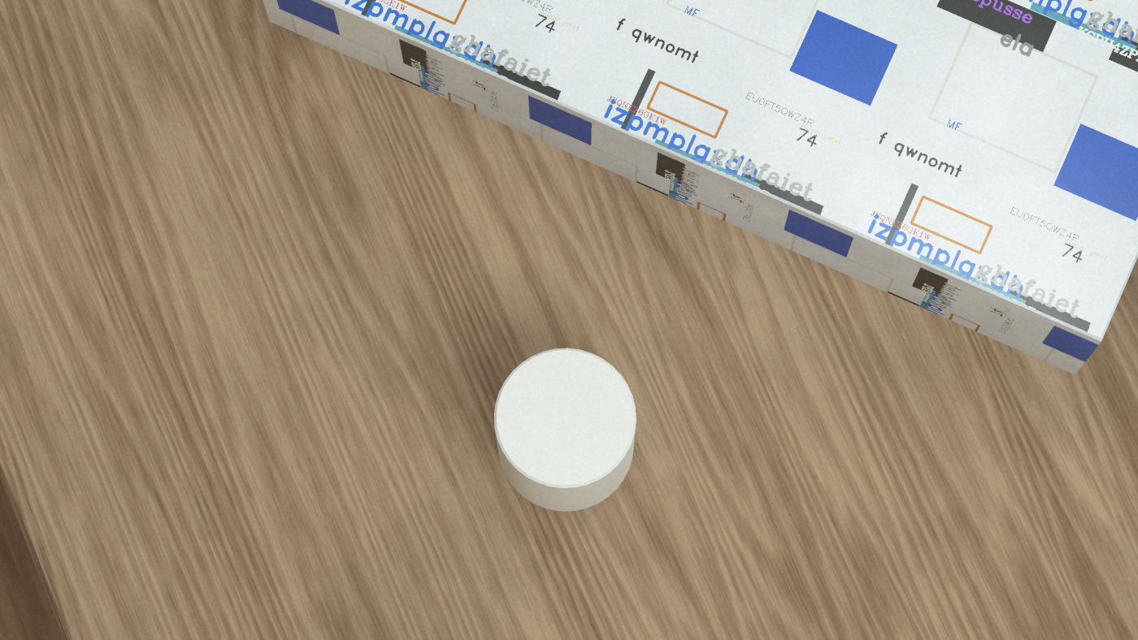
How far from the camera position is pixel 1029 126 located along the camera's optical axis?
102.8 centimetres

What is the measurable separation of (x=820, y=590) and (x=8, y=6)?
33.7 centimetres

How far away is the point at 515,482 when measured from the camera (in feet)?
3.42

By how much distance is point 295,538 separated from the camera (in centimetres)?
106.0

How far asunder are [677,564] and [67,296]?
0.22 metres

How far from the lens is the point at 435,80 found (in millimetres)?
1071

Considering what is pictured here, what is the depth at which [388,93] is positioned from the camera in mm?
1090

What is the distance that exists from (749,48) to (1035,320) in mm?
126

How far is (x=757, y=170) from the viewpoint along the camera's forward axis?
102.5cm

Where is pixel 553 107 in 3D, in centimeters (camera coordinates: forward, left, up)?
(103.8, 0.5, 6.8)

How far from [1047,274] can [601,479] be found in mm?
154

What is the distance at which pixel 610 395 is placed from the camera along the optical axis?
1.02 m

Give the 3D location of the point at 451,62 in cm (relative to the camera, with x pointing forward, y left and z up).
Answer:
(104.0, 3.8, 8.3)

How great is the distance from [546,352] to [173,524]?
141 mm

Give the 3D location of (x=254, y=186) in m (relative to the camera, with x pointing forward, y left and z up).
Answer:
(1.084, 0.105, 0.045)

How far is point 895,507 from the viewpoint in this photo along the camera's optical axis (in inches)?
41.77

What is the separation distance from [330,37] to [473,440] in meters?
0.14

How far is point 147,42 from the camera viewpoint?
3.590ft
